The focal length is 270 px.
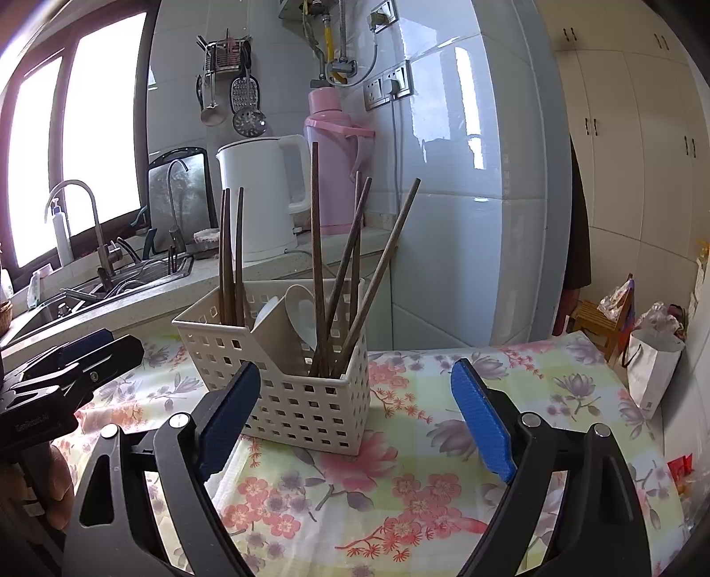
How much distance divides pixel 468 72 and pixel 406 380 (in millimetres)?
499

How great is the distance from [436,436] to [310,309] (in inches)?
6.90

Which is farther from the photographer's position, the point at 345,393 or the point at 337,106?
the point at 337,106

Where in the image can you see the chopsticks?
[317, 248]

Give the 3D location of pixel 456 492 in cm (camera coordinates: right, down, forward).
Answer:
(8.4, 16.8, 17.6)

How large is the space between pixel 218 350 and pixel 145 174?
1030mm

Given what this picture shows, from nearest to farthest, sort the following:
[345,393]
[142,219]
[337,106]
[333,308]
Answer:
[345,393]
[333,308]
[337,106]
[142,219]

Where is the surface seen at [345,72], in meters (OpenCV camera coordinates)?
(-0.031, -0.606, 0.569)

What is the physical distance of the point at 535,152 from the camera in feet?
1.307

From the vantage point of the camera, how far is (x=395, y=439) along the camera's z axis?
0.241m

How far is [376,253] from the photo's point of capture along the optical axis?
0.651m

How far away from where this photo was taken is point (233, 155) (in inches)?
17.65

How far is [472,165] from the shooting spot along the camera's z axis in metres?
0.405

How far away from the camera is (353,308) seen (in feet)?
0.736

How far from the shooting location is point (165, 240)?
78.7 centimetres

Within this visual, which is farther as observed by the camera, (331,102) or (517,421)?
(331,102)

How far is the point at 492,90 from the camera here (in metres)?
0.306

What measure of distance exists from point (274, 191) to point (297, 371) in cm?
39.5
